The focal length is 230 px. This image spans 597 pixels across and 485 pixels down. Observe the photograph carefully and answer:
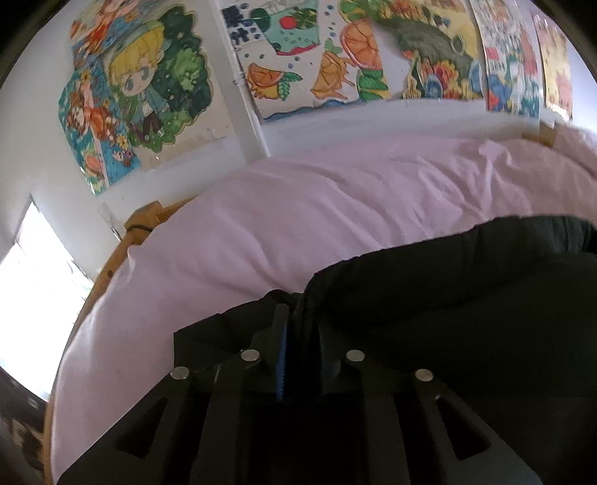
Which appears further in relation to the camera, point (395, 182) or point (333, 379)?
point (395, 182)

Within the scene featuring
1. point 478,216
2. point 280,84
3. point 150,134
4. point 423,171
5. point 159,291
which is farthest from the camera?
point 150,134

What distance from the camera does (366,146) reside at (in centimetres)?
35.2

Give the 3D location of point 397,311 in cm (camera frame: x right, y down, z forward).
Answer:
(5.8, 3.6, 12.4)

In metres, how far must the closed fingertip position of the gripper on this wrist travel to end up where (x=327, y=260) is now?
0.091

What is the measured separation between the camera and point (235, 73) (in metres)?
0.317

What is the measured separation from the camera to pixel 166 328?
0.172 m

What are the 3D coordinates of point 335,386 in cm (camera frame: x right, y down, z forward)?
(1.1, 4.3, 6.3)

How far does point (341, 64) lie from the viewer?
31.0 cm

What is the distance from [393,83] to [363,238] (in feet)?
1.151

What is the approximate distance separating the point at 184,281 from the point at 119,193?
1.618ft

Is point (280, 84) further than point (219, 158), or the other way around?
point (219, 158)

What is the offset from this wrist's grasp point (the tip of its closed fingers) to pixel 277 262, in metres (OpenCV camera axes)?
(-0.021, -0.024, 0.086)

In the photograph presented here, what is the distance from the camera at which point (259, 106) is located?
0.364 meters

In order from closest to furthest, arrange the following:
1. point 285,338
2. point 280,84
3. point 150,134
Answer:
1. point 285,338
2. point 280,84
3. point 150,134

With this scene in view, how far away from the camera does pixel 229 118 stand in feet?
1.242

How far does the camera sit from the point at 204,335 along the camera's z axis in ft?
0.467

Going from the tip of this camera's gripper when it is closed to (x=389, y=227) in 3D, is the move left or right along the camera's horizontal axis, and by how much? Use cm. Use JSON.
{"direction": "right", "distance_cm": 9.8}

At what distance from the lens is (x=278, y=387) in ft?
0.204

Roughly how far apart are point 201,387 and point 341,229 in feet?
0.657

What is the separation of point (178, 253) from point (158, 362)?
0.426ft

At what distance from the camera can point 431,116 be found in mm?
367

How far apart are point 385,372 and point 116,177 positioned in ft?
2.199

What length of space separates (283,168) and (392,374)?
0.304 m

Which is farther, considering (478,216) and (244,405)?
(478,216)

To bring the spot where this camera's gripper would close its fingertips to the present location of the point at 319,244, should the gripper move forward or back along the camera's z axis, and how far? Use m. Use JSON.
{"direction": "forward", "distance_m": 0.095}

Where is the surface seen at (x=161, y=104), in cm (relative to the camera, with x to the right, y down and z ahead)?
(-28.7, -30.6, 33.8)
